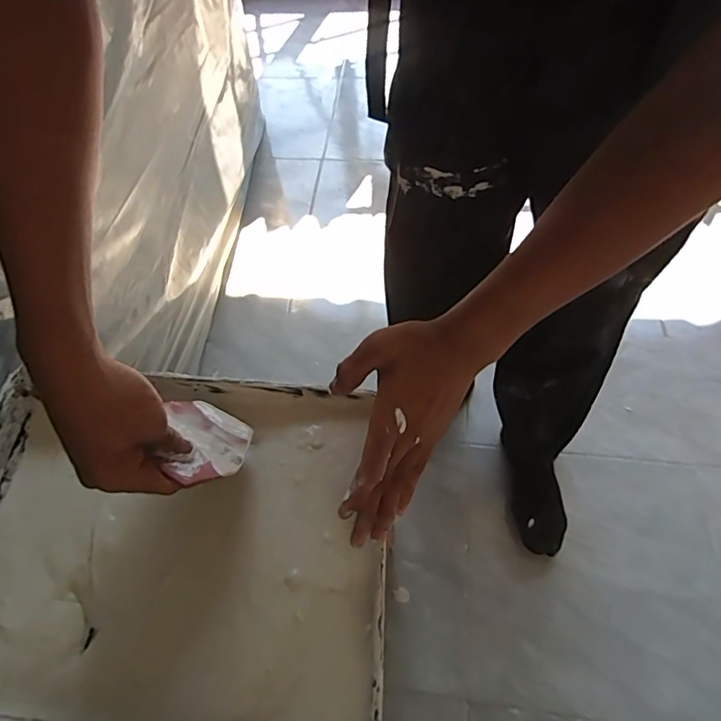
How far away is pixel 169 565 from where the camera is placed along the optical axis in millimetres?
414

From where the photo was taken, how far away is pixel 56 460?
46.7 centimetres

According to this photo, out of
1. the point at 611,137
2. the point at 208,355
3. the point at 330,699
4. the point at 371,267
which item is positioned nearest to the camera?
the point at 611,137

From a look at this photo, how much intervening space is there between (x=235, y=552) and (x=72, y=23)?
0.376 metres

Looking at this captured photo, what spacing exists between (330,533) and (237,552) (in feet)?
0.255

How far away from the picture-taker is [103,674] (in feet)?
1.276

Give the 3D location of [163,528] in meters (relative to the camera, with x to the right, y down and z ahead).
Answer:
(-0.171, 0.144, 0.429)

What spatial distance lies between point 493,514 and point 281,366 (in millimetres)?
502

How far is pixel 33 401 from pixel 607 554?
2.779ft

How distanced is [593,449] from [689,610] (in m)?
0.266

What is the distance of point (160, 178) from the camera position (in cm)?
82.1

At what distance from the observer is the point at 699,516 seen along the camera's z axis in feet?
2.851

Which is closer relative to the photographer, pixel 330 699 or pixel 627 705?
pixel 330 699

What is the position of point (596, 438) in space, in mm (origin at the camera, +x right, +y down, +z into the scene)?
(425, 138, 931)

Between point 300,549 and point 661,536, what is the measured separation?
71.0cm

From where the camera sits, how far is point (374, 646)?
37.7 centimetres

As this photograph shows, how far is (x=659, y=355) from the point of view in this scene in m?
0.994

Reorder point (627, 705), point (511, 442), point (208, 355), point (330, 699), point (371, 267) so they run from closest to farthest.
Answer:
1. point (330, 699)
2. point (627, 705)
3. point (511, 442)
4. point (208, 355)
5. point (371, 267)

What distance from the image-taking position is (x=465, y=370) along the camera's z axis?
0.394 meters

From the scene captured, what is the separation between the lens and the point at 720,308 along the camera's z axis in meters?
1.066

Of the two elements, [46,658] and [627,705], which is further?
[627,705]

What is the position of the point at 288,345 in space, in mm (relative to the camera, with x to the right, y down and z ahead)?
(-158, -34, 1079)

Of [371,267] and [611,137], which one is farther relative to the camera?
[371,267]
